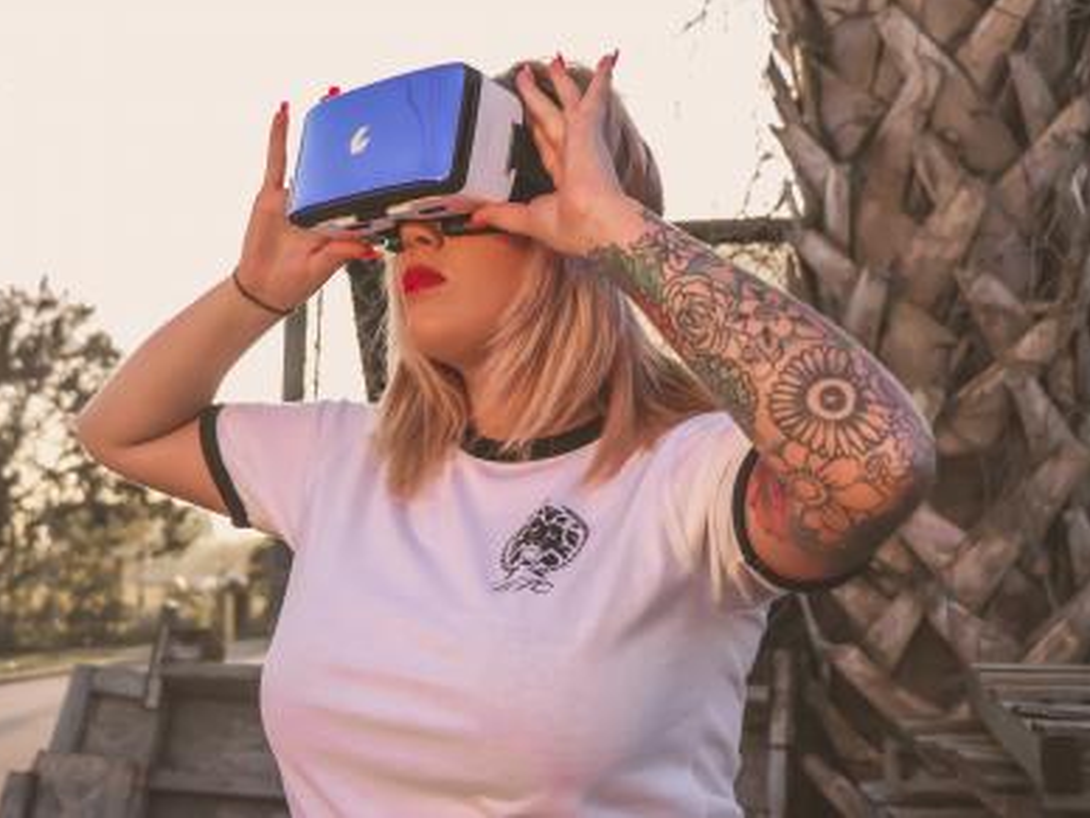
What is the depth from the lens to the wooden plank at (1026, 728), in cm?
200.8
